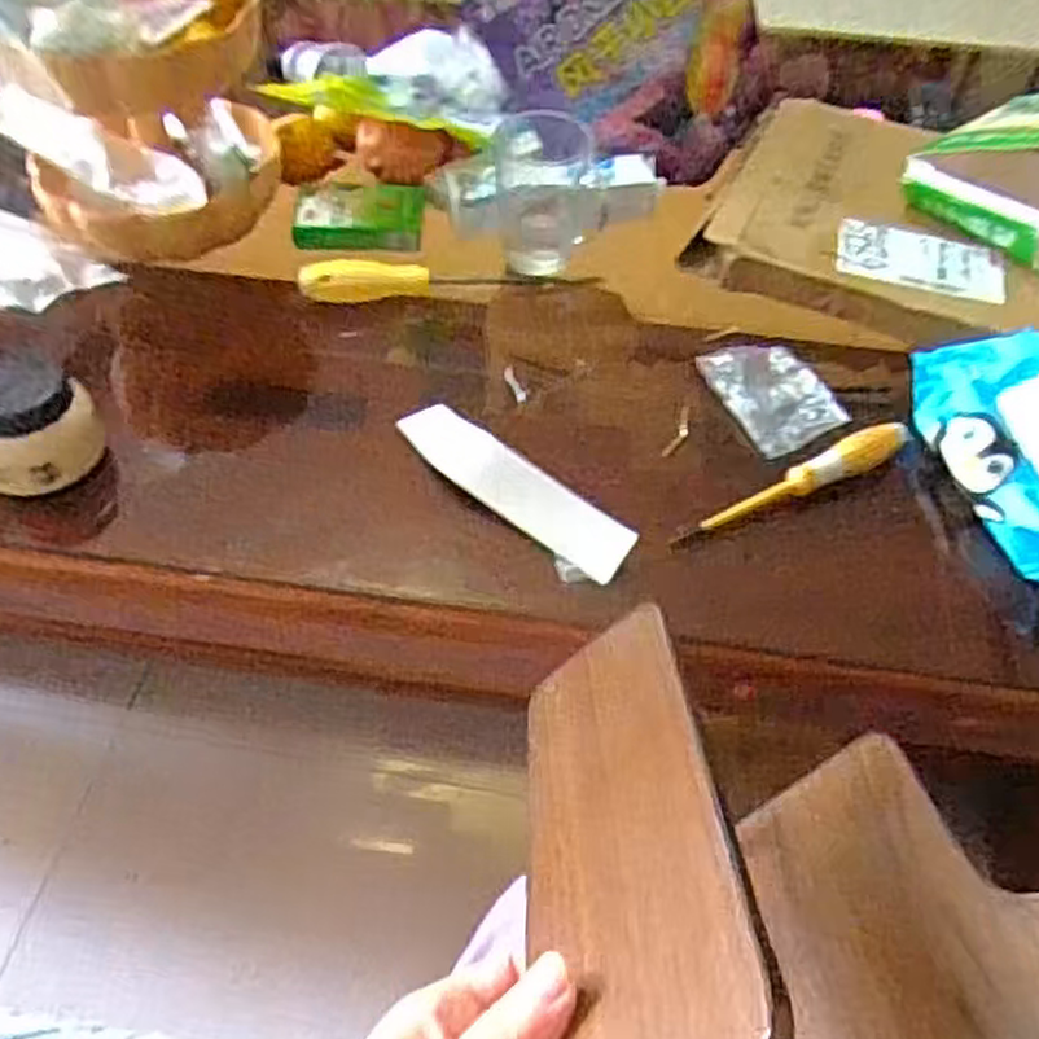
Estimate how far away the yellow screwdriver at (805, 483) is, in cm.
68.9
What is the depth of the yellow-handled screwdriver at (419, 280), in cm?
82.2
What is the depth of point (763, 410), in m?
0.74
